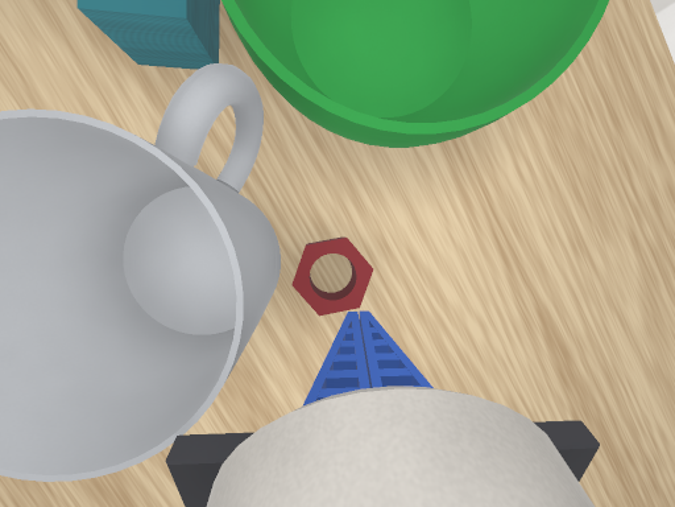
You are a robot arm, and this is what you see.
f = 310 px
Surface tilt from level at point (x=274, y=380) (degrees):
0
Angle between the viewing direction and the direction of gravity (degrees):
6
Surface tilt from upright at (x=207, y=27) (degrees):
0
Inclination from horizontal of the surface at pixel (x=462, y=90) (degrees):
47
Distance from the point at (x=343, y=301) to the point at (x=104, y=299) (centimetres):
9.8
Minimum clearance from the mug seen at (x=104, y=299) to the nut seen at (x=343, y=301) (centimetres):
0.7
